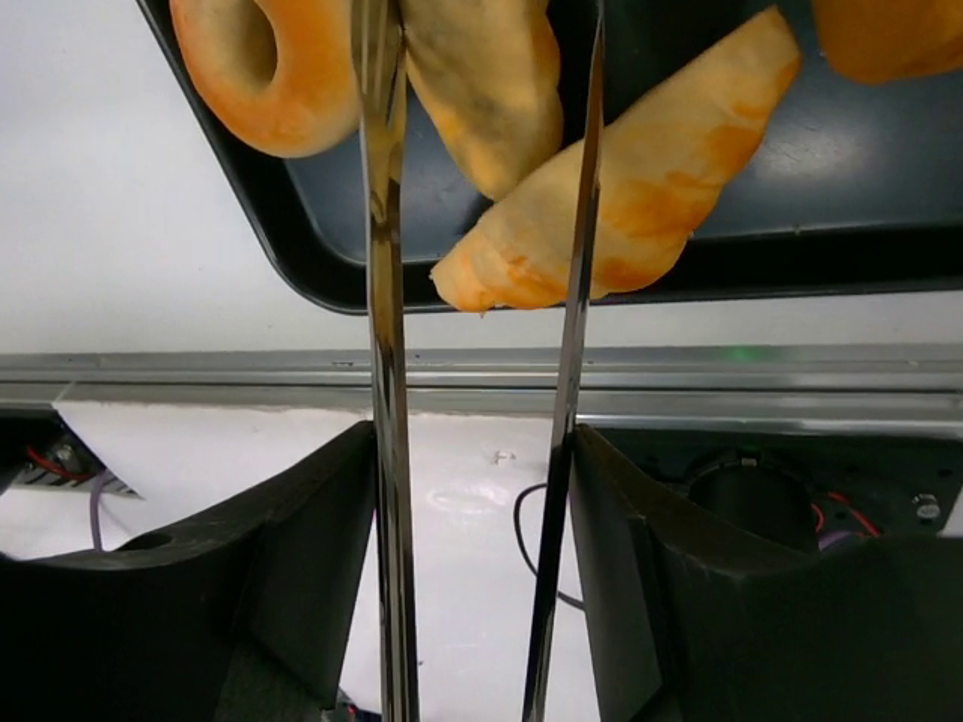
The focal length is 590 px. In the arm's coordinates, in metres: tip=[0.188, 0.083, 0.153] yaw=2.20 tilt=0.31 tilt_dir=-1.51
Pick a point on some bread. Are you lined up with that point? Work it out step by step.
Bread: pixel (486, 83)
Going straight down, the gripper lands at: (534, 280)
Error right in the picture ≈ -0.024 m
Error up in the picture ≈ 0.056 m
Picture right, in the arm's axes = (cos(yaw), sin(yaw)) = (cos(2.20), sin(2.20)) = (-0.589, 0.808)
Picture up, in the arm's axes = (-sin(yaw), cos(yaw)) = (-0.808, -0.589)
Move = error right * picture right + error up * picture up = -0.024 * (-0.589, 0.808) + 0.056 * (-0.808, -0.589) = (-0.031, -0.052) m
Target = tip + move = (0.188, 0.083) + (-0.031, -0.052) = (0.157, 0.031) m
Length of the move = sqrt((-0.031)^2 + (-0.052)^2) = 0.061 m
Lined up (within 0.02 m)? 0.061 >= 0.02, so no
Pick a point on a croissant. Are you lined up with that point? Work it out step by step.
Croissant: pixel (631, 173)
Going straight down, the gripper lands at: (534, 280)
Error right in the picture ≈ 0.027 m
Error up in the picture ≈ 0.041 m
Picture right, in the arm's axes = (cos(yaw), sin(yaw)) = (cos(2.20), sin(2.20)) = (-0.589, 0.808)
Picture up, in the arm's axes = (-sin(yaw), cos(yaw)) = (-0.808, -0.589)
Move = error right * picture right + error up * picture up = 0.027 * (-0.589, 0.808) + 0.041 * (-0.808, -0.589) = (-0.049, -0.002) m
Target = tip + move = (0.188, 0.083) + (-0.049, -0.002) = (0.139, 0.081) m
Length of the move = sqrt((-0.049)^2 + (-0.002)^2) = 0.049 m
Lined up (within 0.02 m)? 0.049 >= 0.02, so no
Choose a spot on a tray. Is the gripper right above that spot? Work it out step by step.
Tray: pixel (324, 226)
Going straight down, the gripper lands at: (534, 280)
Error right in the picture ≈ -0.120 m
Error up in the picture ≈ -0.029 m, after correcting for the viewing angle (in raw pixels, the point is above the landing spot)
Picture right, in the arm's axes = (cos(yaw), sin(yaw)) = (cos(2.20), sin(2.20)) = (-0.589, 0.808)
Picture up, in the arm's axes = (-sin(yaw), cos(yaw)) = (-0.808, -0.589)
Move = error right * picture right + error up * picture up = -0.120 * (-0.589, 0.808) + (-0.029) * (-0.808, -0.589) = (0.094, -0.080) m
Target = tip + move = (0.188, 0.083) + (0.094, -0.080) = (0.282, 0.003) m
Length of the move = sqrt(0.094^2 + (-0.080)^2) = 0.123 m
Lined up (within 0.02 m)? 0.123 >= 0.02, so no
